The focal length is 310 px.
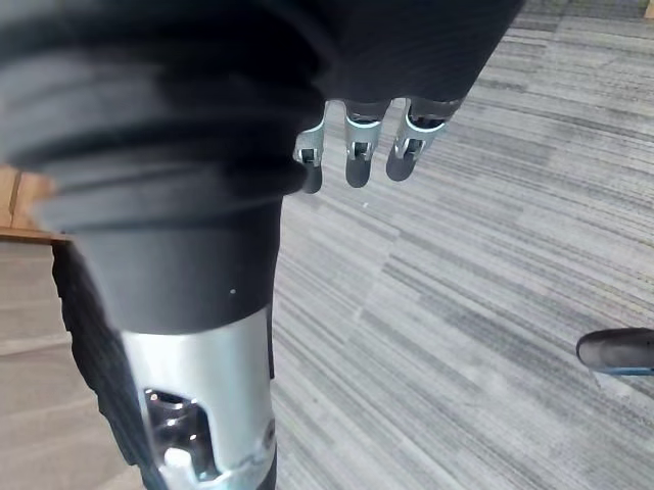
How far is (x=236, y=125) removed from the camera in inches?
1.90

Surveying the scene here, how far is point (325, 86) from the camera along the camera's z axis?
0.224 ft

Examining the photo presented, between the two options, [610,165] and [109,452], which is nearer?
[610,165]

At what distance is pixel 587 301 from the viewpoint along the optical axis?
49.2cm

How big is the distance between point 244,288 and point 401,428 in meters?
0.705

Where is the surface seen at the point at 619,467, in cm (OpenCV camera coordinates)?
(45.2, 31.3, 44.9)

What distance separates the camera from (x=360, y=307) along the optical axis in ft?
2.394

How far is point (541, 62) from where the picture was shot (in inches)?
21.95

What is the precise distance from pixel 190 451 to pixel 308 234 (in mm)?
798

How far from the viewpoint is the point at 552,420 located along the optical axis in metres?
0.503

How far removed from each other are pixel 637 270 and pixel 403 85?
59.4 centimetres

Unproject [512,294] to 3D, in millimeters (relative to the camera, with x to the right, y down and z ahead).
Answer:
(345, 64, 551)

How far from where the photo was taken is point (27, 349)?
3.159ft

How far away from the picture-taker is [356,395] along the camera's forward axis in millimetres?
713

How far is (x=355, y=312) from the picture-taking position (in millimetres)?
736

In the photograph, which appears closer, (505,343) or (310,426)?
(505,343)

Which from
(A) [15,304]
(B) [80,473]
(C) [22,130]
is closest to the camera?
(C) [22,130]

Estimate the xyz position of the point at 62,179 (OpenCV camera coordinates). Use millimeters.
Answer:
(-39, -12, 46)

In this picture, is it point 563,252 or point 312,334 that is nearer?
point 563,252

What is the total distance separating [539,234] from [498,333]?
188mm

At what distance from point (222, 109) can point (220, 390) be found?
4.7cm

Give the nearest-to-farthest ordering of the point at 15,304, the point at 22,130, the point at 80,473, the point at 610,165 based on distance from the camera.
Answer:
1. the point at 22,130
2. the point at 610,165
3. the point at 80,473
4. the point at 15,304

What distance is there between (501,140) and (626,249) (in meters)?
0.272
